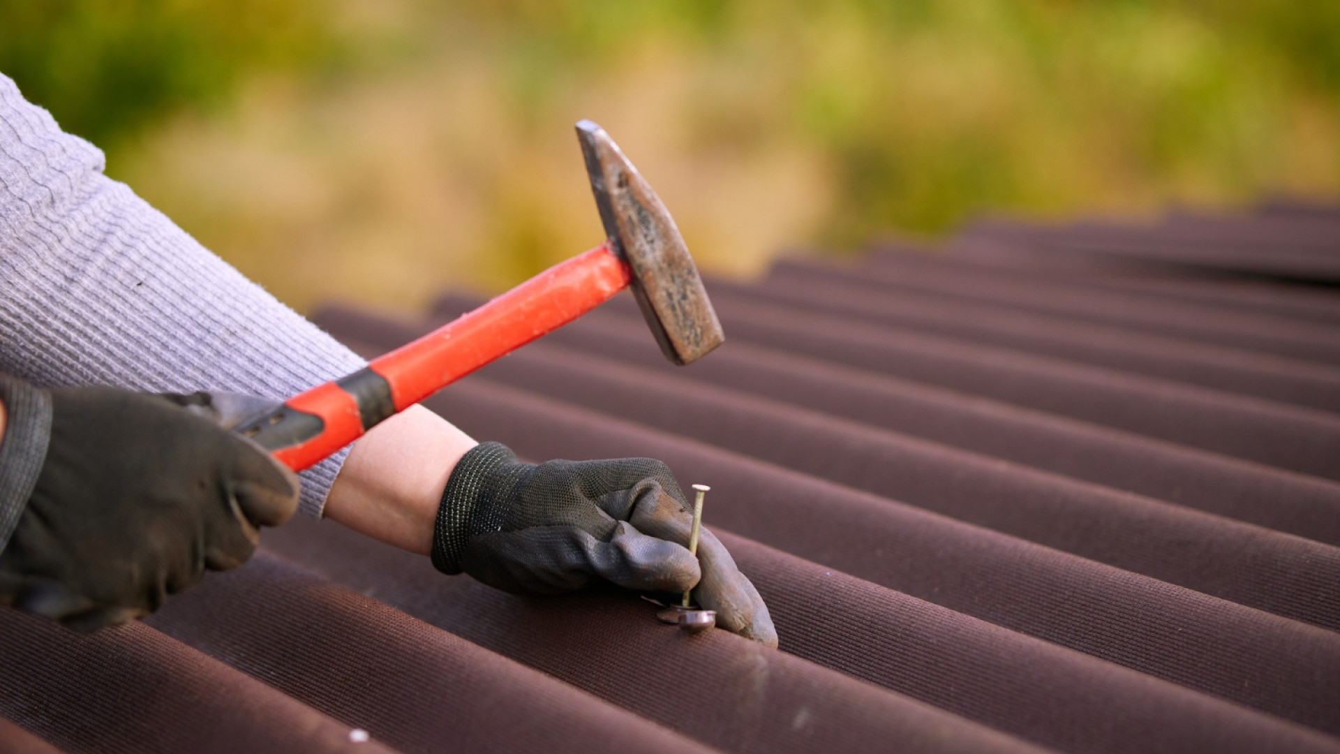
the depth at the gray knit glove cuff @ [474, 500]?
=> The depth is 70.1 centimeters.
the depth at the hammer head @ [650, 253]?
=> The depth is 66.7 centimeters.
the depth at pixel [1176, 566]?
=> The depth is 77.0 centimeters.
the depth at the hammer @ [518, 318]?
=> The depth is 65.6 centimeters.
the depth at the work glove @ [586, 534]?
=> The depth is 66.1 centimeters.
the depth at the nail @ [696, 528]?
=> The depth is 66.2 centimeters.
